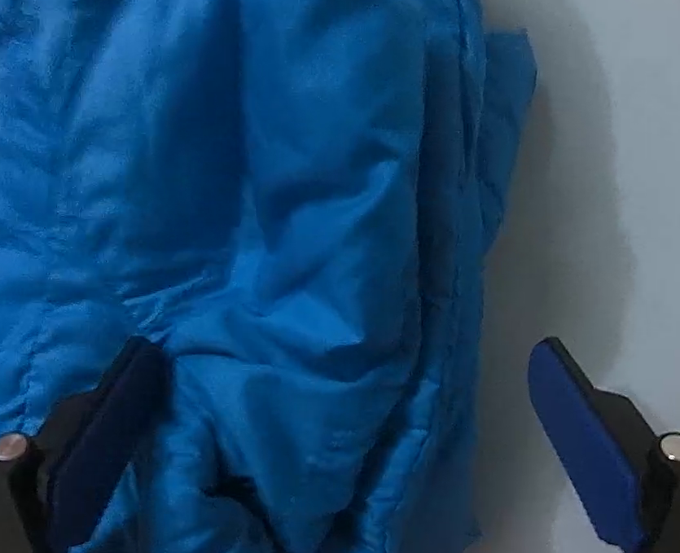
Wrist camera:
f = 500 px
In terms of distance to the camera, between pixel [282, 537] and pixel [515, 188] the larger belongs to pixel [515, 188].
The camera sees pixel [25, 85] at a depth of 0.102 m.
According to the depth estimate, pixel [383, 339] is 0.093 m from the camera.
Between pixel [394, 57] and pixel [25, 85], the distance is 0.093 m.
